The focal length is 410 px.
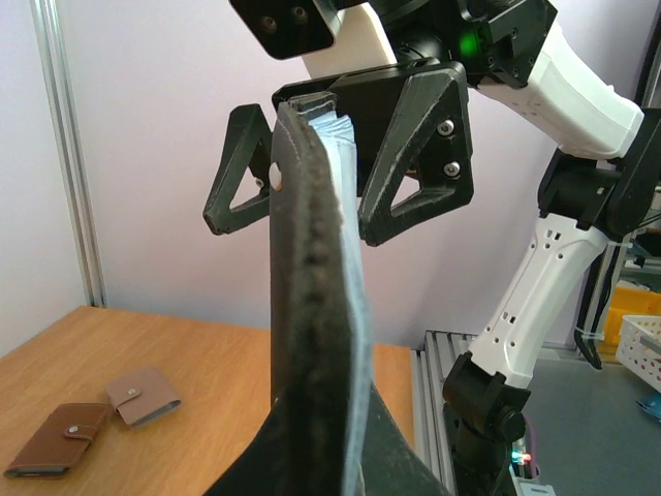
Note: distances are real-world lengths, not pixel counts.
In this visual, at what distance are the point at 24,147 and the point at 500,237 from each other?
85.8 centimetres

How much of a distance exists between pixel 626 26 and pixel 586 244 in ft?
1.324

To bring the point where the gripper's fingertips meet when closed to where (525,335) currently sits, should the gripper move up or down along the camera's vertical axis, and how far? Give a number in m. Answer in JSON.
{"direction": "down", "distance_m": 0.064}

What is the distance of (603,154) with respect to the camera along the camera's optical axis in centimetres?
38.4

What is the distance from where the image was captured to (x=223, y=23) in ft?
2.200

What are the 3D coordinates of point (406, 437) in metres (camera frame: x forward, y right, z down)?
(0.559, 0.110, 0.268)

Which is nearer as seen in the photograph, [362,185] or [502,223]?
[362,185]

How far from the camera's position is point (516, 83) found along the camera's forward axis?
30.2cm

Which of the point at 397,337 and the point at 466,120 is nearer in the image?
the point at 466,120

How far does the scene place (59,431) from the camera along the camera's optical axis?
0.527 metres

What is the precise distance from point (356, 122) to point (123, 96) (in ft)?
2.276

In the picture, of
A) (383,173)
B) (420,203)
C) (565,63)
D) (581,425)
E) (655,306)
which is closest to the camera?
(383,173)

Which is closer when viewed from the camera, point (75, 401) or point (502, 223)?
point (75, 401)

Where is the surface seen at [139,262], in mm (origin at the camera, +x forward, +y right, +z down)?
(857, -399, 38)

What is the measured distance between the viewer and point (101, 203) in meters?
0.822

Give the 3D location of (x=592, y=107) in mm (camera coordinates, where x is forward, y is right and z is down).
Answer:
(353, 234, -121)

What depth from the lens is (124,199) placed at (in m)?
0.813

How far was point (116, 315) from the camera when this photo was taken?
83.2 cm

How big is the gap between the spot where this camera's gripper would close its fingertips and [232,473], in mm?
44

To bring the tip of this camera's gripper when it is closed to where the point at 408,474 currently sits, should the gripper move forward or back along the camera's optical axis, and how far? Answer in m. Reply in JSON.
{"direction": "back", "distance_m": 0.042}

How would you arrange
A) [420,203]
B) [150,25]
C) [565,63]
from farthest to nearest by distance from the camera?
1. [150,25]
2. [565,63]
3. [420,203]

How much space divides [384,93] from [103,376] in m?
0.672

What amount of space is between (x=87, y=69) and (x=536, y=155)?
2.652 ft

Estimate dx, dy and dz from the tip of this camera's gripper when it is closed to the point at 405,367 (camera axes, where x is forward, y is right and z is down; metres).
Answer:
(0.615, 0.137, 0.181)

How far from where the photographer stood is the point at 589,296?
0.721 metres

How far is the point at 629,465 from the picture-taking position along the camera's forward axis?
523 mm

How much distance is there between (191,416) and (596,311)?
710mm
